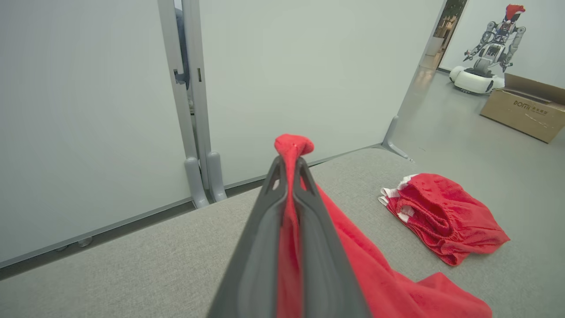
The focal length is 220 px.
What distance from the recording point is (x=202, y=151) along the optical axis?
66.9 cm

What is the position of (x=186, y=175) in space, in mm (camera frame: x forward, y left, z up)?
(676, 301, -77)

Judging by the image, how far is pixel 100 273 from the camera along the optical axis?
25.2 centimetres

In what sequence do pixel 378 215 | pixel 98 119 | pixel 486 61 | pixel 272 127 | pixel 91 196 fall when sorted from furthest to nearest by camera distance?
pixel 486 61
pixel 272 127
pixel 91 196
pixel 98 119
pixel 378 215

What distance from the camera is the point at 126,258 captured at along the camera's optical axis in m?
0.272

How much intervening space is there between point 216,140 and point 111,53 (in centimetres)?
32.9

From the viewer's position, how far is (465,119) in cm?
193.0

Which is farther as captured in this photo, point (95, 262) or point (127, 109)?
point (127, 109)

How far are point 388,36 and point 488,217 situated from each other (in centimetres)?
71.7

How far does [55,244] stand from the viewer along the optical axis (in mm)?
542

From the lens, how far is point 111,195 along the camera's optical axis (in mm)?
571

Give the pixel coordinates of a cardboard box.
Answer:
(523, 112)

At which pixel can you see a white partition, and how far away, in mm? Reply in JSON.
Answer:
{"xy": [309, 66], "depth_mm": 705}

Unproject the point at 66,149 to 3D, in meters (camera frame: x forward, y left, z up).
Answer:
(0.460, 0.484, 0.003)

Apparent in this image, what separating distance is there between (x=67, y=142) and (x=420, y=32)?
1237 mm

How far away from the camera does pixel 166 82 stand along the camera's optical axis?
0.511 metres

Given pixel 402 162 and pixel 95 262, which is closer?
pixel 95 262

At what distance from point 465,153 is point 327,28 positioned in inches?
55.85

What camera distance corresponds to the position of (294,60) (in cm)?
66.6
